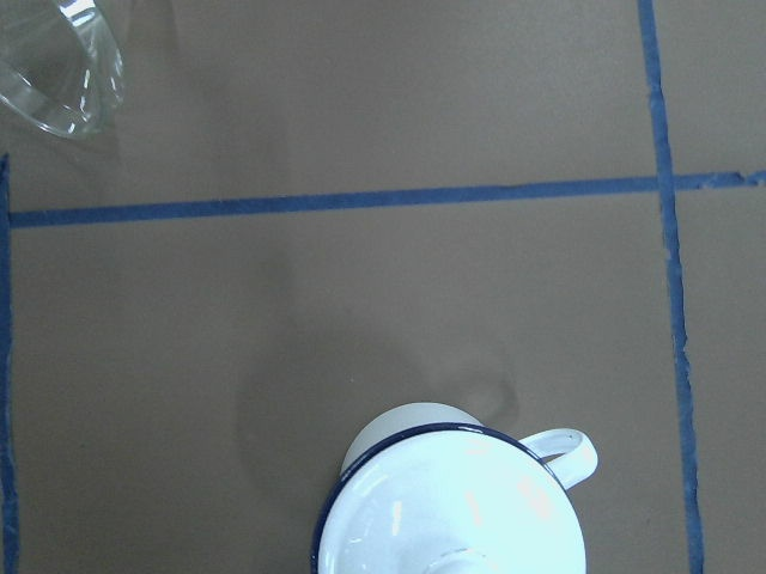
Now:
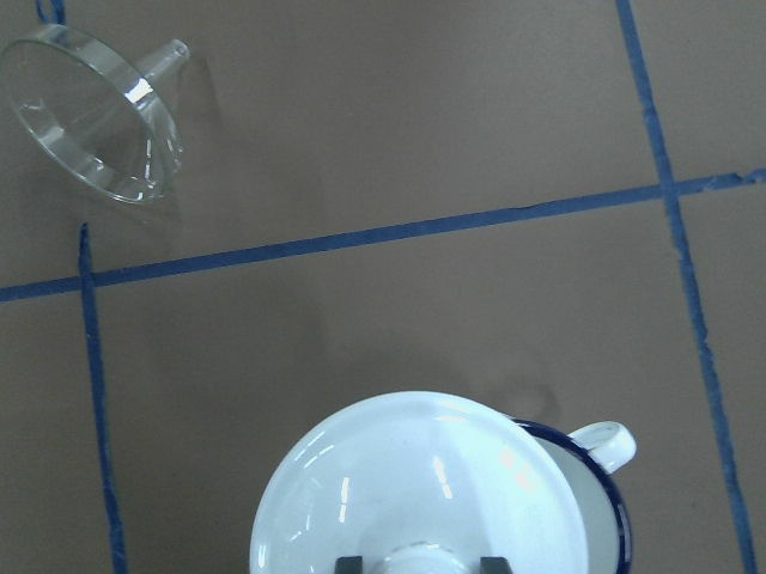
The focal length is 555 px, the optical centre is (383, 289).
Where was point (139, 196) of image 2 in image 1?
[70, 129]
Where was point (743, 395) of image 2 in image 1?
[715, 411]
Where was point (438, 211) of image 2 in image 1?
[413, 180]
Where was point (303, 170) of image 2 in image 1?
[264, 118]
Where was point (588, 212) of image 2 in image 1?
[576, 199]
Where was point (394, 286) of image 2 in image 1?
[355, 260]
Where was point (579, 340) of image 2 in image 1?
[551, 338]
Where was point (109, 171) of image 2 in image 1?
[38, 96]
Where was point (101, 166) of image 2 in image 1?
[29, 89]
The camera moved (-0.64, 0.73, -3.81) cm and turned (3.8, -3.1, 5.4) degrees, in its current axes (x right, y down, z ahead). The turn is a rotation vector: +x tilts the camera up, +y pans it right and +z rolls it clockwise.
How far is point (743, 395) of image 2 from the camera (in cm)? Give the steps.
Match in image 1: (715, 411)
Lens distortion: small
Corrected for the turn = (715, 411) rotated by (-3.8, 3.1, -5.4) degrees = (775, 420)
Disparity in x = 775 - 743 = 32 px
Pixels from centre = 775 - 383 = 392 px
Depth = (focal length · move right - pixels from centre · move ahead) / disparity = (555 · (-0.64) - 392 · (-3.81)) / 32 = (-355.2 - (-1493.52)) / 32 = 1138.32 / 32 = 35.6 cm
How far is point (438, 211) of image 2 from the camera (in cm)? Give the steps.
Match in image 1: (413, 180)
Lens distortion: small
Corrected for the turn = (413, 180) rotated by (-3.8, 3.1, -5.4) degrees = (434, 214)
Disparity in x = 434 - 438 = -4 px, too small to triangulate
Depth by eye ≈ 37.8 cm
